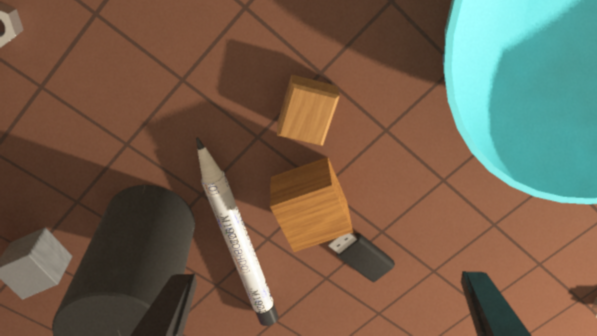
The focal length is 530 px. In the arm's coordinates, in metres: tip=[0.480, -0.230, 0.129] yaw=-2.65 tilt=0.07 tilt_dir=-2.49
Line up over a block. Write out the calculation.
Block: pixel (307, 110)
Spot straight below the gripper: (308, 102)
Offset right in the image ≈ 0.000 m
Offset up in the image ≈ -0.004 m
Image right, in the arm's axes = (cos(yaw), sin(yaw)) = (cos(-2.65), sin(-2.65)) = (-0.882, -0.472)
Image up, in the arm's axes = (-sin(yaw), cos(yaw)) = (0.472, -0.882)
Move = offset right · image right + offset up · image up = 0.000 · (-0.882, -0.472) + (-0.004) · (0.472, -0.882) = (-0.002, 0.004) m
Goal = tip + move = (0.480, -0.230) + (-0.002, 0.004) = (0.478, -0.226) m
Distance to move = √((-0.002)² + 0.004²) = 0.004 m
Lined up already (within 0.02 m)? 0.004 < 0.02, so yes
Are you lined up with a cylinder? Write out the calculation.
Cylinder: pixel (127, 262)
Spot straight below the gripper: (308, 102)
Offset right in the image ≈ -0.080 m
Offset up in the image ≈ -0.050 m
Image right, in the arm's axes = (cos(yaw), sin(yaw)) = (cos(-2.65), sin(-2.65)) = (-0.882, -0.472)
Image up, in the arm's axes = (-sin(yaw), cos(yaw)) = (0.472, -0.882)
Move = offset right · image right + offset up · image up = -0.080 · (-0.882, -0.472) + (-0.050) · (0.472, -0.882) = (0.047, 0.082) m
Goal = tip + move = (0.480, -0.230) + (0.047, 0.082) = (0.527, -0.148) m
Distance to move = √(0.047² + 0.082²) = 0.095 m
Lined up (within 0.02 m)? 0.095 ≥ 0.02, so no
